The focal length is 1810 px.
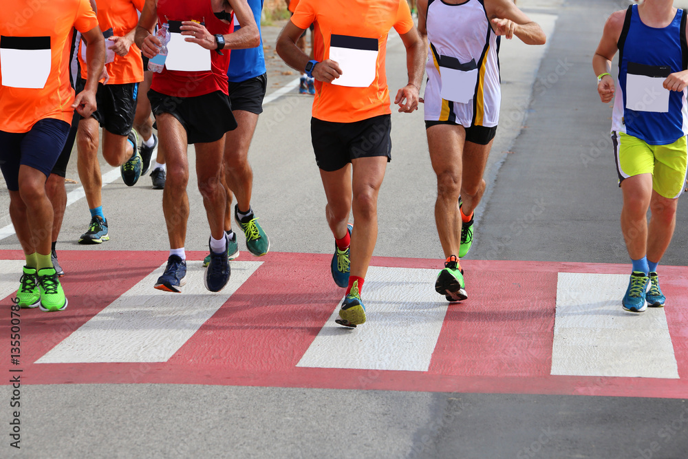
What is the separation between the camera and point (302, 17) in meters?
11.3

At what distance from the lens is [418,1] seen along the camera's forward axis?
41.0 ft

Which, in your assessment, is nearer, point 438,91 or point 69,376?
point 69,376

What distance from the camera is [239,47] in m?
12.1

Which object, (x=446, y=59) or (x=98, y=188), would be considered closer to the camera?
(x=446, y=59)

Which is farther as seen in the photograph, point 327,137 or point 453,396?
point 327,137

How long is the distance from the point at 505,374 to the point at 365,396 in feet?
2.95

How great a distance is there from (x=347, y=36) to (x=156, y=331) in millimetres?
2174

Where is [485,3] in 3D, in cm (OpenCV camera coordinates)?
(93, -149, 1191)

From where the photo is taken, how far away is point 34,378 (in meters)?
9.80

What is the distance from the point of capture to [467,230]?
14055mm

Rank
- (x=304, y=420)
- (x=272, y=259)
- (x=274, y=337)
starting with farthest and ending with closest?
(x=272, y=259)
(x=274, y=337)
(x=304, y=420)

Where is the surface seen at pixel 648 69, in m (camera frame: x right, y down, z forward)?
(1.91, -1.00, 11.33)

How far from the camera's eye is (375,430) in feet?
27.5

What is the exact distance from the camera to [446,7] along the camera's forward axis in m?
12.0

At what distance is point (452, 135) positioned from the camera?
12.2 metres

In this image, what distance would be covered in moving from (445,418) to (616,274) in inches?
202

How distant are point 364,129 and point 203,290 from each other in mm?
2204

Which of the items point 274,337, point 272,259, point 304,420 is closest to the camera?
point 304,420

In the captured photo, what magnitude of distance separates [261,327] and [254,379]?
174 cm

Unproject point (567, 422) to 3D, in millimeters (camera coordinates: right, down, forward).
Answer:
(1049, 905, 8469)

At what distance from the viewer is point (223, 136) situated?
12461 mm

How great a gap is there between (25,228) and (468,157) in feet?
10.5
